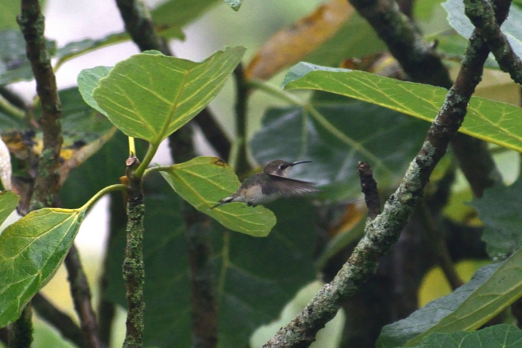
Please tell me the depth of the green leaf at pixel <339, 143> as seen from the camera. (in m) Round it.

Estimated at 0.75 m.

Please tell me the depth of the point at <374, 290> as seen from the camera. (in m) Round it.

Estimated at 0.79 m.

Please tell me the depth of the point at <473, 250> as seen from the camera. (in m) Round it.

Estimated at 0.80 m.

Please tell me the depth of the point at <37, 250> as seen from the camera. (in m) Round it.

Estimated at 0.44 m.

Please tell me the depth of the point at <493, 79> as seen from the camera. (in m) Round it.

Estimated at 0.72 m.

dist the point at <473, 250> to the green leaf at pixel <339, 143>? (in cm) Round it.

It's about 17 cm.

